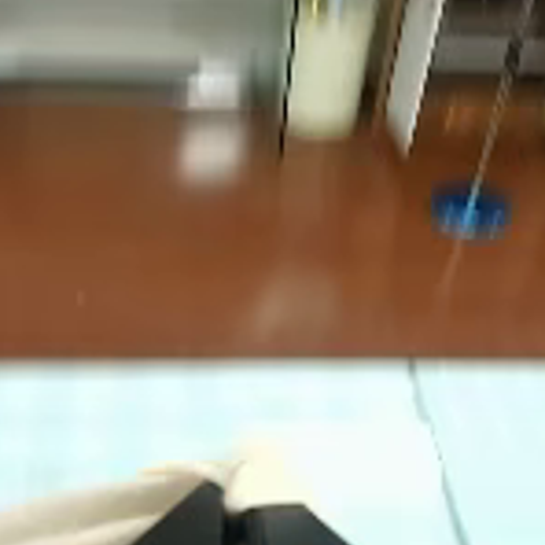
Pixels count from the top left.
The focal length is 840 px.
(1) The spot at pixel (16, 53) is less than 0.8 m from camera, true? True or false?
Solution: false
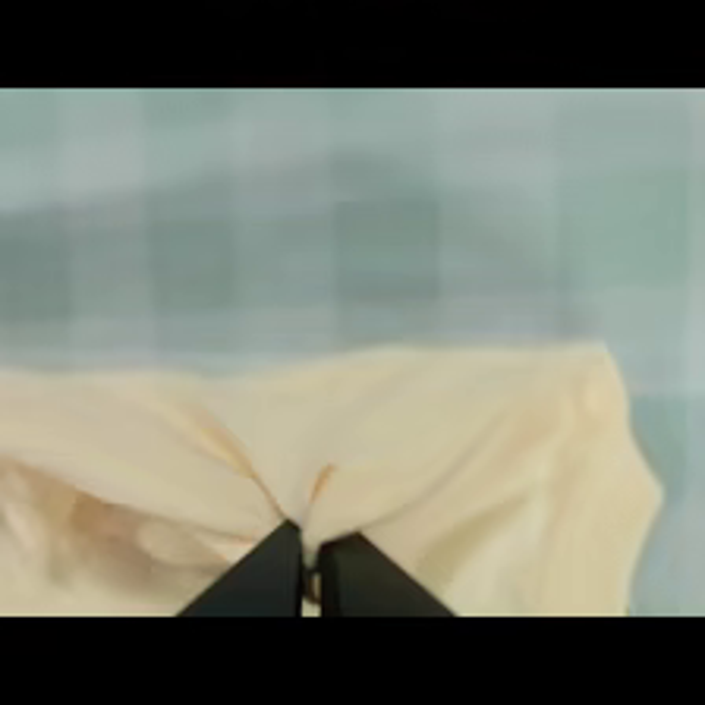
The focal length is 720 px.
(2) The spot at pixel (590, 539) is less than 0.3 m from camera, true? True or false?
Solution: true
